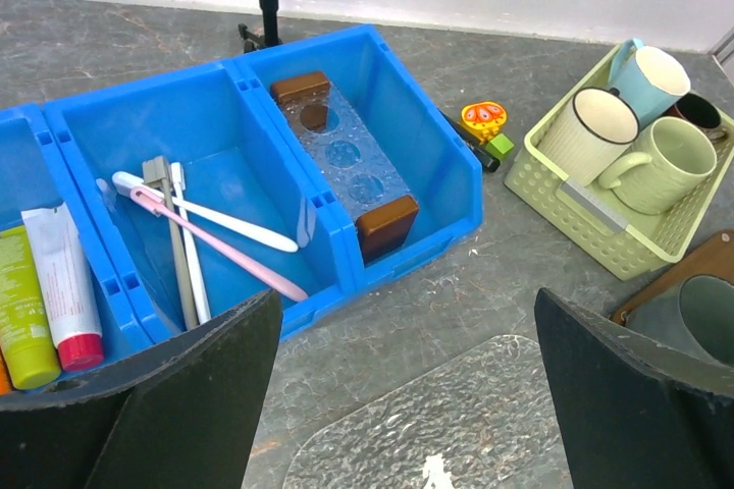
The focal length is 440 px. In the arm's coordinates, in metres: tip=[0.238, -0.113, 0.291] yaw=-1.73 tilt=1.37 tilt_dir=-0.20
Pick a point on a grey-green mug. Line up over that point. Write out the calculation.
Grey-green mug: at (699, 318)
Spot straight below the gripper: (340, 411)
Error right in the picture ≈ 0.353 m
Error up in the picture ≈ 0.090 m
Picture right, in the arm's axes = (cos(yaw), sin(yaw)) = (cos(-1.73), sin(-1.73)) = (-0.159, -0.987)
Picture up, in the arm's axes = (-sin(yaw), cos(yaw)) = (0.987, -0.159)
Move = error right · picture right + error up · picture up = 0.353 · (-0.159, -0.987) + 0.090 · (0.987, -0.159) = (0.033, -0.363) m
Target = tip + move = (0.238, -0.113) + (0.033, -0.363) = (0.271, -0.476) m
Distance to move = √(0.033² + (-0.363)²) = 0.364 m
Lined up already (within 0.02 m)? 0.364 ≥ 0.02, so no
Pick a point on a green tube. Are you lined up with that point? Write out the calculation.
Green tube: at (2, 250)
Spot straight below the gripper: (340, 411)
Error right in the picture ≈ -0.295 m
Error up in the picture ≈ 0.119 m
Picture right, in the arm's axes = (cos(yaw), sin(yaw)) = (cos(-1.73), sin(-1.73)) = (-0.159, -0.987)
Picture up, in the arm's axes = (-sin(yaw), cos(yaw)) = (0.987, -0.159)
Move = error right · picture right + error up · picture up = -0.295 · (-0.159, -0.987) + 0.119 · (0.987, -0.159) = (0.164, 0.272) m
Target = tip + move = (0.238, -0.113) + (0.164, 0.272) = (0.402, 0.159) m
Distance to move = √(0.164² + 0.272²) = 0.318 m
Lined up (within 0.02 m)? 0.318 ≥ 0.02, so no
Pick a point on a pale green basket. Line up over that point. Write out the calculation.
Pale green basket: at (636, 241)
Spot straight below the gripper: (340, 411)
Error right in the picture ≈ 0.293 m
Error up in the picture ≈ 0.168 m
Picture right, in the arm's axes = (cos(yaw), sin(yaw)) = (cos(-1.73), sin(-1.73)) = (-0.159, -0.987)
Picture up, in the arm's axes = (-sin(yaw), cos(yaw)) = (0.987, -0.159)
Move = error right · picture right + error up · picture up = 0.293 · (-0.159, -0.987) + 0.168 · (0.987, -0.159) = (0.119, -0.316) m
Target = tip + move = (0.238, -0.113) + (0.119, -0.316) = (0.357, -0.429) m
Distance to move = √(0.119² + (-0.316)²) = 0.338 m
Lined up already (within 0.02 m)? 0.338 ≥ 0.02, so no
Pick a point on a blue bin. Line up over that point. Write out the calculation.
Blue bin: at (20, 170)
Spot straight below the gripper: (340, 411)
Error right in the picture ≈ -0.279 m
Error up in the picture ≈ 0.171 m
Picture right, in the arm's axes = (cos(yaw), sin(yaw)) = (cos(-1.73), sin(-1.73)) = (-0.159, -0.987)
Picture up, in the arm's axes = (-sin(yaw), cos(yaw)) = (0.987, -0.159)
Move = error right · picture right + error up · picture up = -0.279 · (-0.159, -0.987) + 0.171 · (0.987, -0.159) = (0.213, 0.248) m
Target = tip + move = (0.238, -0.113) + (0.213, 0.248) = (0.451, 0.135) m
Distance to move = √(0.213² + 0.248²) = 0.327 m
Lined up already (within 0.02 m)? 0.327 ≥ 0.02, so no
